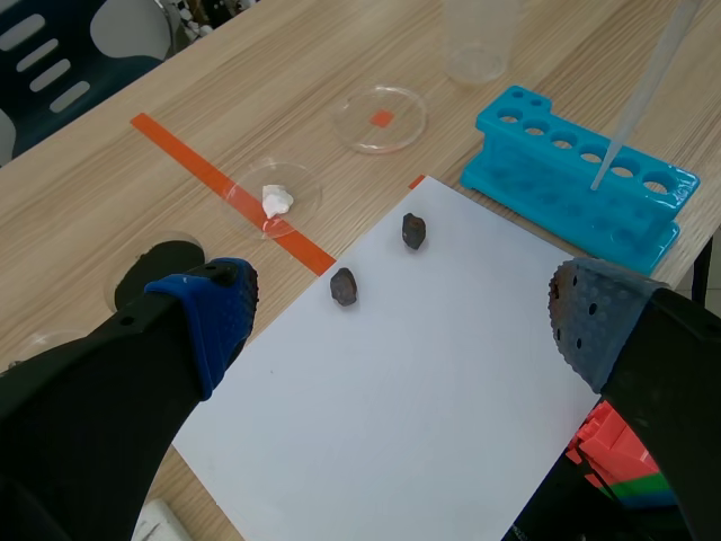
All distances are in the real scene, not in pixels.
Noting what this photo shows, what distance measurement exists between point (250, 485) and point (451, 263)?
214mm

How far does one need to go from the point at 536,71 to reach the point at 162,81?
0.43 m

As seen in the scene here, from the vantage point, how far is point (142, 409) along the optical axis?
0.08 metres

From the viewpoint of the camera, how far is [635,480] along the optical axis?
25.8 centimetres

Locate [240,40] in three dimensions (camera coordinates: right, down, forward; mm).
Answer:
(-157, -302, 556)

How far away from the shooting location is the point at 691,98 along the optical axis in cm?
40.8

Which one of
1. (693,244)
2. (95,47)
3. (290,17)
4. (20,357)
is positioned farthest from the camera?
(95,47)

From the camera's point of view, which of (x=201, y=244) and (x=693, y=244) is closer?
(x=693, y=244)

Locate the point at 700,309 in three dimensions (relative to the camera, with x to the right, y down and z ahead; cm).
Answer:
(6.3, 0.6, 8.2)

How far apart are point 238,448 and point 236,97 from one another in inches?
14.96

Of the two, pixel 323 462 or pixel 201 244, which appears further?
pixel 201 244

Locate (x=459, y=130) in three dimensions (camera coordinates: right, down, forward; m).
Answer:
(0.091, -0.143, 0.426)

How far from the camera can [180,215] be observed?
41.6 centimetres

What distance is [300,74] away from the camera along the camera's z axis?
502mm

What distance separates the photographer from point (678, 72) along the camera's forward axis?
42.8cm

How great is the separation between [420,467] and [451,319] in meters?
0.10

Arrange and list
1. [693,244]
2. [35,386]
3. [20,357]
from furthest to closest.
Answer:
[20,357] > [693,244] > [35,386]

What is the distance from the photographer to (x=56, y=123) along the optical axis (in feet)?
3.32

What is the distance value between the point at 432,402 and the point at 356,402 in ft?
0.17

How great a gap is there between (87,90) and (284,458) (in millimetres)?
1152

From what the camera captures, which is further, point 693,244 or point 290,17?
point 290,17

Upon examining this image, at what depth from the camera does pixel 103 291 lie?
0.38 meters

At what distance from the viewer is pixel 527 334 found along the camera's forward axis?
0.31m
